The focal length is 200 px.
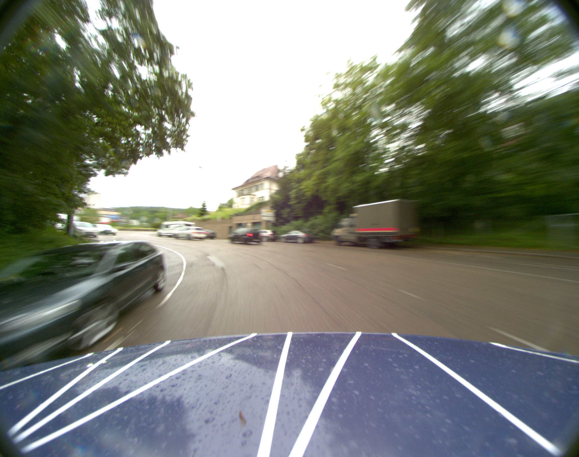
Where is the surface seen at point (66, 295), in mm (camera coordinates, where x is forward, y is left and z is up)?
(2875, 3166, -915)

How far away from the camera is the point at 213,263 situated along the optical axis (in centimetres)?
995

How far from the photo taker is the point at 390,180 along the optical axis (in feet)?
59.6

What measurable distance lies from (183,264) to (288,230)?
17.6m

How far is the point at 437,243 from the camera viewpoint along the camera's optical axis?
45.1 feet

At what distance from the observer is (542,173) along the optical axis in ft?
32.9

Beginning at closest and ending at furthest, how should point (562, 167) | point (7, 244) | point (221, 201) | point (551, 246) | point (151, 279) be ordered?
point (151, 279), point (7, 244), point (551, 246), point (562, 167), point (221, 201)

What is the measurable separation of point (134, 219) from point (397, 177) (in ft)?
286

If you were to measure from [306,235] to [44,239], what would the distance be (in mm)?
16958

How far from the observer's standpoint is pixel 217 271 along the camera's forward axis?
807cm

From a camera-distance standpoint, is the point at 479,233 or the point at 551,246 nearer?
the point at 551,246

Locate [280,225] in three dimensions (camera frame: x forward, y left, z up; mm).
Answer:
(33063, 1583, 889)

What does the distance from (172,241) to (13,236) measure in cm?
1333

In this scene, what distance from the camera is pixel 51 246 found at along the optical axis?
24.1 ft

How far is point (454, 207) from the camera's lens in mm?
12423

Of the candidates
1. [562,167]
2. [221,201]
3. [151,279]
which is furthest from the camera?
[221,201]

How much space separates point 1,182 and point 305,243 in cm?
1863

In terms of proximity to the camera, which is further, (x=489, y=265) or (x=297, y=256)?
(x=297, y=256)

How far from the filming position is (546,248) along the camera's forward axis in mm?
9404

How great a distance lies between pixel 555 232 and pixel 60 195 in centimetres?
2286

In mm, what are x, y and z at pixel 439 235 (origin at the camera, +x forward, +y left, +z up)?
(14481, -10624, -320)

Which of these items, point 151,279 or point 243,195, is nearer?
point 151,279

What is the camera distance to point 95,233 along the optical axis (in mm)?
20273
